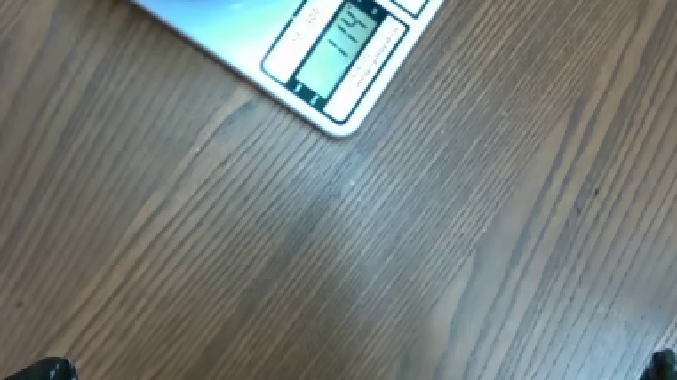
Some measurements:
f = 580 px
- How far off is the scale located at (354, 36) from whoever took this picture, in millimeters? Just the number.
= 314
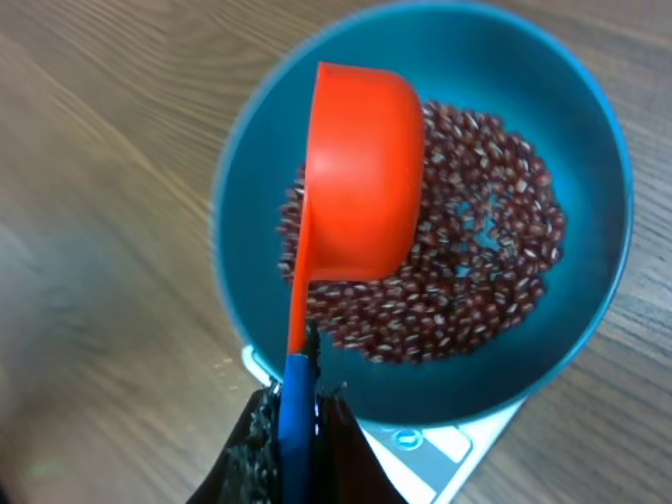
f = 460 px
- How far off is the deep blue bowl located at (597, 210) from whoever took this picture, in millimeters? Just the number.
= 172
